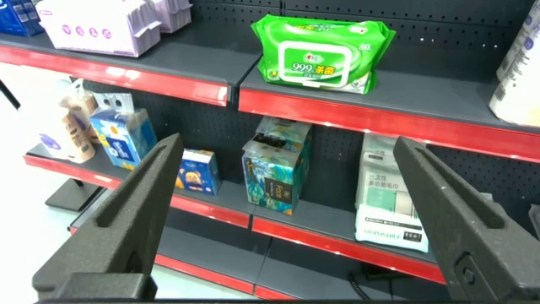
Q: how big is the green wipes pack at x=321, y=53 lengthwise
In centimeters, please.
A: It's about 18.2 centimeters long.
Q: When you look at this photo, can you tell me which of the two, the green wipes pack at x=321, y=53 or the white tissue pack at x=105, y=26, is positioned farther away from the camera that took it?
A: The white tissue pack is the farther one.
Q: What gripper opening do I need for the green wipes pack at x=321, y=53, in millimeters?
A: Close to 104 millimeters.
